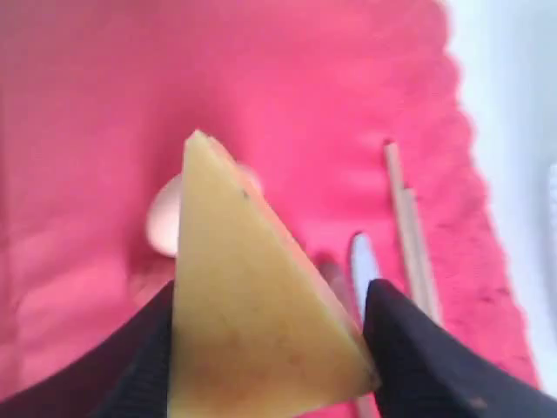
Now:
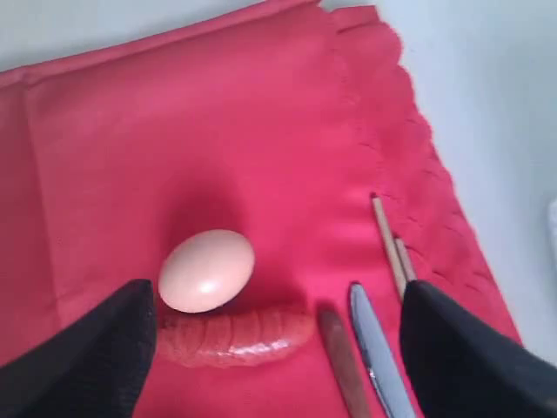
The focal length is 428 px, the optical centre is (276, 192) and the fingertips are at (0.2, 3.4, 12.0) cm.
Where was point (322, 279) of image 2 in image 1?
[325, 226]
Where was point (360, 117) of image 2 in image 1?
[385, 55]
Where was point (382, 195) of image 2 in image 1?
[398, 141]
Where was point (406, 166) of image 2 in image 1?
[427, 113]
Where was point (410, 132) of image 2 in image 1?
[437, 78]
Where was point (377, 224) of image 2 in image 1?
[387, 172]
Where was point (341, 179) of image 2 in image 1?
[356, 121]
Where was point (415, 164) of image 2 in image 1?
[437, 111]
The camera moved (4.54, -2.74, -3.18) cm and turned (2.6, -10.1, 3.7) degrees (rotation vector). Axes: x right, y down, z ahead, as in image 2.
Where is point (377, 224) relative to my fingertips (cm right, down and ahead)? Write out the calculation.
Match in image 1: (387, 172)
Lens distortion: small
Corrected for the turn = (387, 172) rotated by (-2.6, 10.1, -3.7) degrees = (471, 181)
Disparity in x = 471 − 377 = 94 px
Pixels from centre = 471 − 276 = 195 px
Depth = (focal length × move right − pixels from centre × move ahead) / disparity = (428 × 4.54 − 195 × (-3.18)) / 94 = (1943.12 − (-620.1)) / 94 = 2563.22 / 94 = 27.3 cm
Right of the camera = (x − centre x) × depth / focal length = (377 − 276) × 27.3 / 428 = 6.4 cm
Down from the camera = (y − centre y) × depth / focal length = (224 − 192) × 27.3 / 428 = 2.0 cm
Offset = (right, down, depth) − fingertips = (6.4, 2.0, 27.3) − (0.2, 3.4, 12.0) = (6.2, -1.4, 15.3) cm
Between the fingers? no
